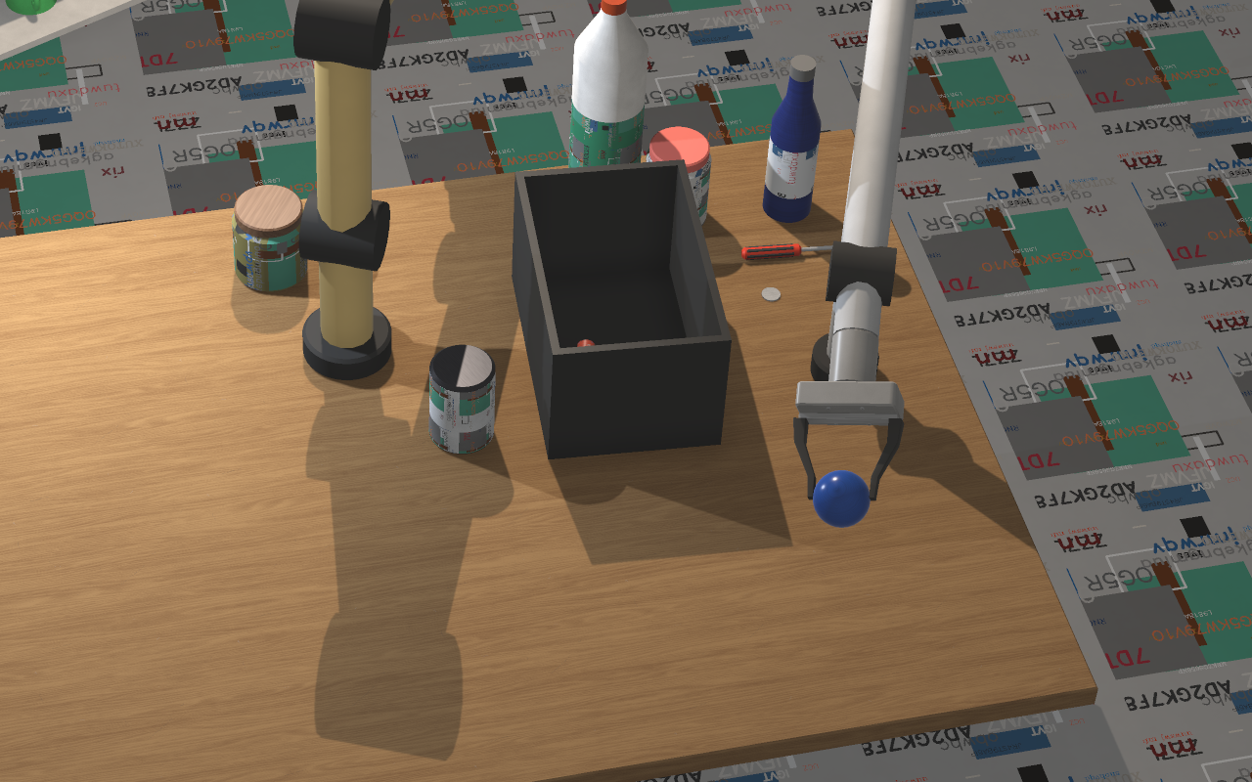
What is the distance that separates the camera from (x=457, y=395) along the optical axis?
3456mm

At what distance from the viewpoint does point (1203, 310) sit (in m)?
4.882

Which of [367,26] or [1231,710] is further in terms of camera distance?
[1231,710]

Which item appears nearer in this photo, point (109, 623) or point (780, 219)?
point (109, 623)

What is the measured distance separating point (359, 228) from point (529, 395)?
0.300m

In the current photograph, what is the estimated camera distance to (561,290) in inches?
146.39

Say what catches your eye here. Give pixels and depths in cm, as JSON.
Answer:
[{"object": "screwdriver", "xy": [777, 251], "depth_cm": 377.0}, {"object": "bottle", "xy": [608, 90], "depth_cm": 366.7}]

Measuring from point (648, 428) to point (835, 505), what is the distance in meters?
0.522

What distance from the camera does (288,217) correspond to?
11.934ft

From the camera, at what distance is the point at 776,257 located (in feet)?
12.389

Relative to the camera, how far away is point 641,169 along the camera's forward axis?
3.630m

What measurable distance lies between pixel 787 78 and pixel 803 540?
6.193 ft

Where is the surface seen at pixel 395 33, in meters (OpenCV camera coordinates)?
(-0.389, -0.604, 5.252)

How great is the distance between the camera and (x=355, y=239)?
345.7 cm

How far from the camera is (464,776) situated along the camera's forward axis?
3.218 meters

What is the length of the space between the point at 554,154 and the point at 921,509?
1698 millimetres

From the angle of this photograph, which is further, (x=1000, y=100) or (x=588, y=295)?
(x=1000, y=100)

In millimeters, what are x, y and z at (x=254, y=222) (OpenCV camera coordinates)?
(-433, -197, 3629)
